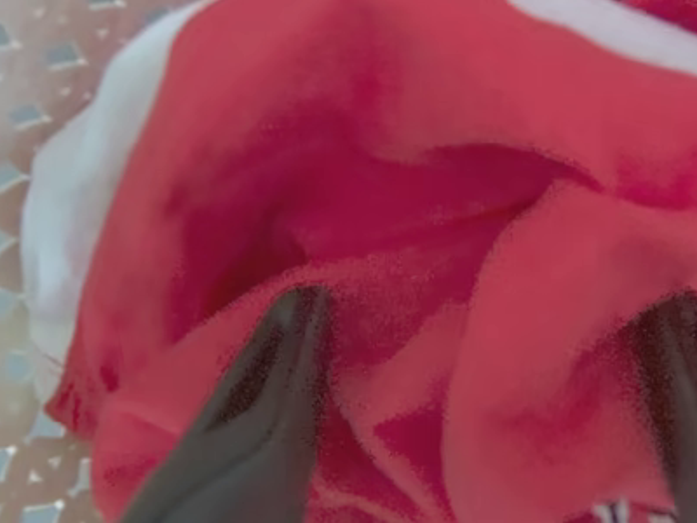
Q: Camera-to-point at x=561, y=105 range?
A: Approximately 3.5 inches.
Q: Camera-to-point at x=429, y=187 range?
A: Approximately 4.1 inches.
Q: Camera-to-point at x=61, y=56 range?
A: Approximately 6.3 inches.
Q: Camera-to-point at x=33, y=414 range?
A: Approximately 7.1 inches.
Q: Camera-to-point at x=39, y=27 range?
A: Approximately 5.9 inches.
Q: Camera-to-point at x=600, y=79 range?
A: Approximately 3.5 inches.
